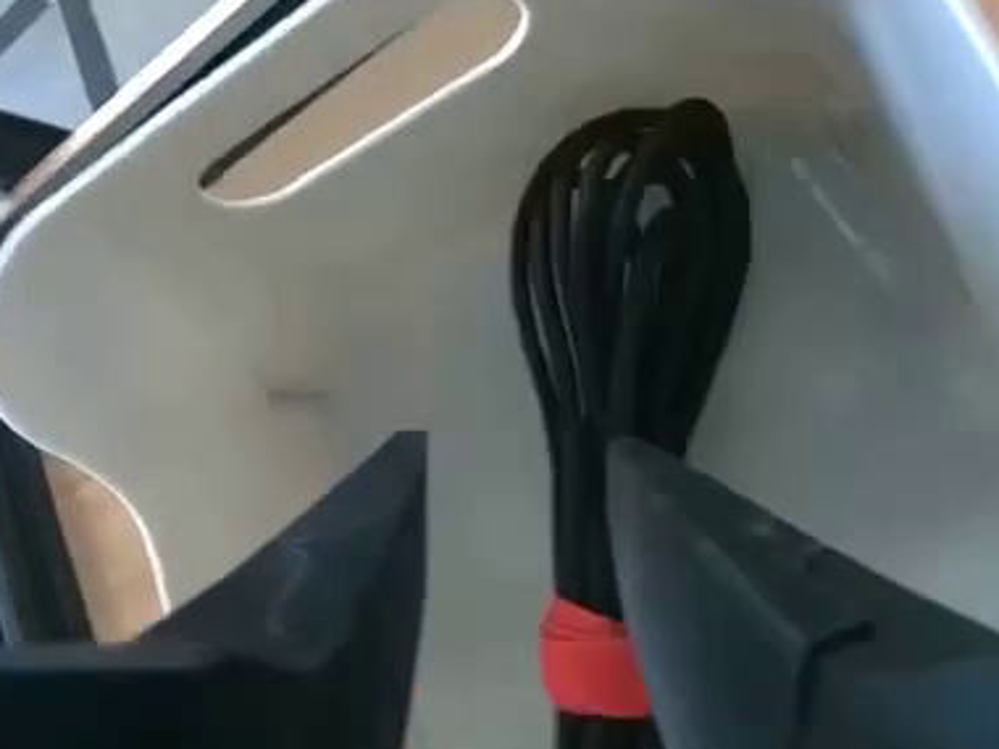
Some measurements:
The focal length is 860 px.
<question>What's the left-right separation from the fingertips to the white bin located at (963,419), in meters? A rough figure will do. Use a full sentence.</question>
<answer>Taken left-right from the claw, the white bin located at (963,419) is located 0.08 meters right.</answer>
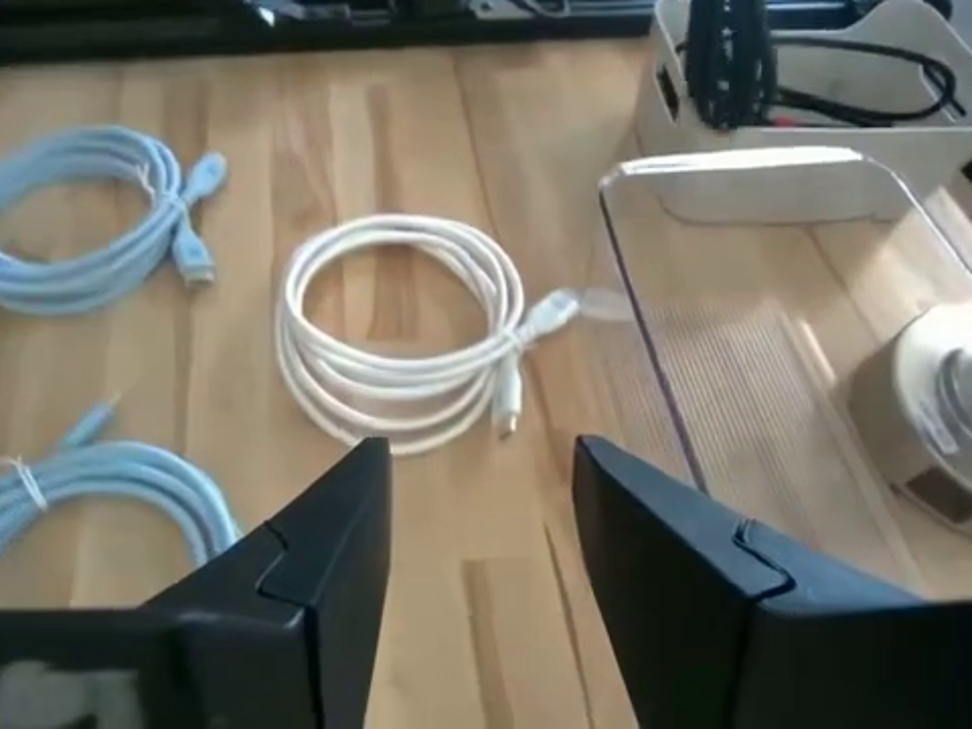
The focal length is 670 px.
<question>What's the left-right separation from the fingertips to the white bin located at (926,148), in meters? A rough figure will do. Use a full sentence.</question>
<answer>Taken left-right from the claw, the white bin located at (926,148) is located 0.28 meters right.</answer>
